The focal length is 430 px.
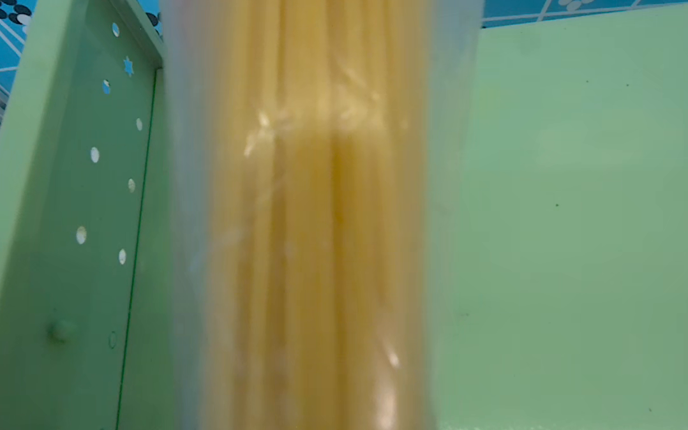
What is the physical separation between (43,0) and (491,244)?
0.189 meters

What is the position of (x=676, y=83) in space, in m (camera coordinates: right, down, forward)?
(0.154, -0.059, 0.210)

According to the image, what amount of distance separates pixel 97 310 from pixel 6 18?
447 mm

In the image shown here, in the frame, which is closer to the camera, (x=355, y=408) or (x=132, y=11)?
(x=355, y=408)

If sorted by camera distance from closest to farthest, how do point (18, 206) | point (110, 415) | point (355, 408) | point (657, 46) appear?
point (355, 408)
point (18, 206)
point (110, 415)
point (657, 46)

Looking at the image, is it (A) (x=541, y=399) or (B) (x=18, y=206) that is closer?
(B) (x=18, y=206)

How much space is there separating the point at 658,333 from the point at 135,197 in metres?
0.214

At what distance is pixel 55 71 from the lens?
120 millimetres

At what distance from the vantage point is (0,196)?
4.15 inches

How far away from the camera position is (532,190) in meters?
0.194

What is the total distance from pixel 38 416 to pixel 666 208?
236mm

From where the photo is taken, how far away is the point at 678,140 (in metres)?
0.201

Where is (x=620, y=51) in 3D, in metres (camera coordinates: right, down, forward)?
(0.135, -0.076, 0.216)

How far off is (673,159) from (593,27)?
0.071 meters

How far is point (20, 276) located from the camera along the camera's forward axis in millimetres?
106

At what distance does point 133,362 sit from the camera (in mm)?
176

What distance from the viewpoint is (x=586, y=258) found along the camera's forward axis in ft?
0.608

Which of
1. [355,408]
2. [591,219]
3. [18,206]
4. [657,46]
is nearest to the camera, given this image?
[355,408]

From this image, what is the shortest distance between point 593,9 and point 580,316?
0.431 meters

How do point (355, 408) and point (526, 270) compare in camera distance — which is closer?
point (355, 408)

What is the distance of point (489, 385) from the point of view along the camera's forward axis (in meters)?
0.172

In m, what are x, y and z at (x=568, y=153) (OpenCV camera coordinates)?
(0.098, -0.027, 0.199)

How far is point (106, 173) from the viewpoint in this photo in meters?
0.166
